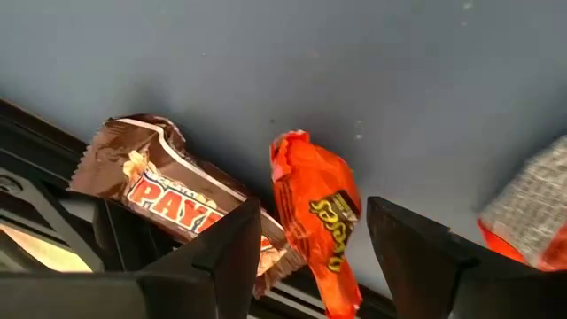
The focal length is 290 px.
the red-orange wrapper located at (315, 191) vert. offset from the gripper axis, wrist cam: Up 16 mm
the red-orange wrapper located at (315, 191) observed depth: 90 mm
